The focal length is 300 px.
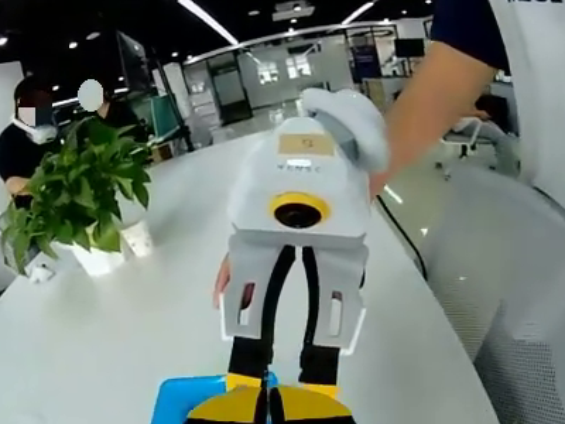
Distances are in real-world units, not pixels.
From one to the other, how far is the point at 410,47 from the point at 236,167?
4547 mm

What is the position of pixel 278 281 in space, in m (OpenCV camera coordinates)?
(-0.002, 0.042, 0.177)

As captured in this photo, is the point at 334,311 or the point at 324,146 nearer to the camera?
the point at 324,146

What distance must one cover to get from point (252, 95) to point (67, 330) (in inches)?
218.06

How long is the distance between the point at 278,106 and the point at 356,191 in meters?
5.716

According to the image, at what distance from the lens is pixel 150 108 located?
163.4 cm

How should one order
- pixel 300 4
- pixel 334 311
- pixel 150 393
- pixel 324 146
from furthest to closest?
1. pixel 300 4
2. pixel 150 393
3. pixel 334 311
4. pixel 324 146

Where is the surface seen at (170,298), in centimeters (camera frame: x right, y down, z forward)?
(-19.2, 14.5, 46.8)

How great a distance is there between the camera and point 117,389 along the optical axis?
0.302 metres

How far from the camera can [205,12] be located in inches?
151.19

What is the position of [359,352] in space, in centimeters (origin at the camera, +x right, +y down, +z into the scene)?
(8.9, 15.4, 30.0)

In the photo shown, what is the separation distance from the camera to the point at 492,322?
268mm

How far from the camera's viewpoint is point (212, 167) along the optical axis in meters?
1.246

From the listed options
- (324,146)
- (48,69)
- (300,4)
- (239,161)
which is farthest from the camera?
(300,4)

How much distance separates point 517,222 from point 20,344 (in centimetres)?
89.4

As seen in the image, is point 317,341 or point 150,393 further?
point 150,393

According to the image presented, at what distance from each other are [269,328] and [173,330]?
301mm

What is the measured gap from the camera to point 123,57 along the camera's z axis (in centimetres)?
126.9

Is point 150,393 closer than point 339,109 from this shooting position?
No

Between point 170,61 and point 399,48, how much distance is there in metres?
4.188

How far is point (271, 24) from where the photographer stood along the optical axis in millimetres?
4918

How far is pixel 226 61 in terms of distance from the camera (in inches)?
205.12

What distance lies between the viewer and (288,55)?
16.856 feet
